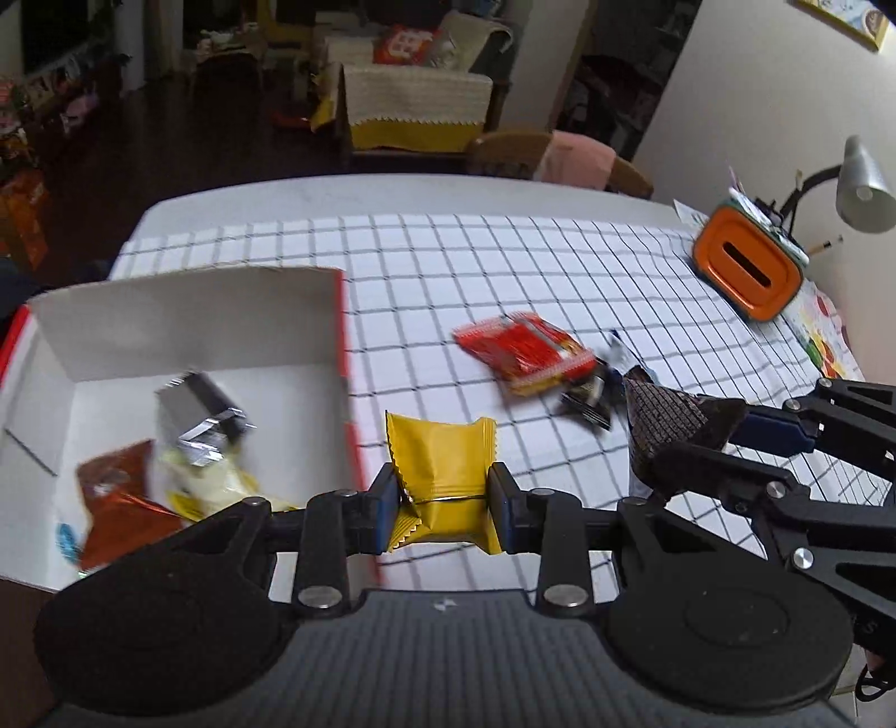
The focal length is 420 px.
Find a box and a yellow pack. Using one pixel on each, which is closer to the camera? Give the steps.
Box: pixel (185, 331), depth ≈ 28.5 cm
Yellow pack: pixel (440, 476), depth ≈ 14.3 cm
Depths: 14.3 < 28.5
Closer: yellow pack
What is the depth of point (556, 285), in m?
0.49
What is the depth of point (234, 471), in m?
0.24
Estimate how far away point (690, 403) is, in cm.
14.1
